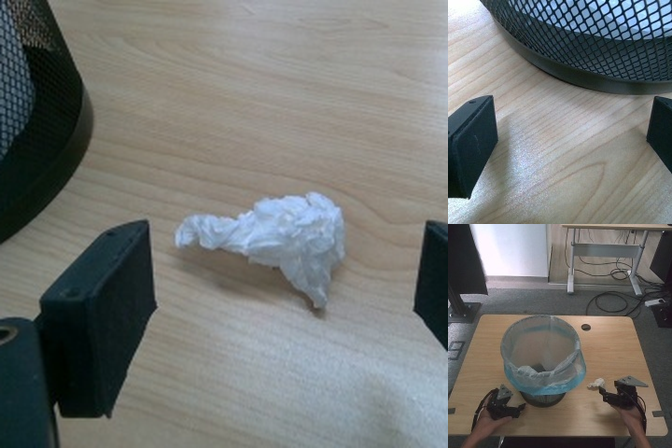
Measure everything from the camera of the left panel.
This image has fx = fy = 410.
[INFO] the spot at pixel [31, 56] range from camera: 22.2 cm
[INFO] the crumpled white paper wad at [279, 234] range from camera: 14.5 cm
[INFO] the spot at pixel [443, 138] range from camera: 19.5 cm
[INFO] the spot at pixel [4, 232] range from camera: 20.6 cm
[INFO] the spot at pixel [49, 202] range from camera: 21.7 cm
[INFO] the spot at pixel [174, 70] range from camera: 27.5 cm
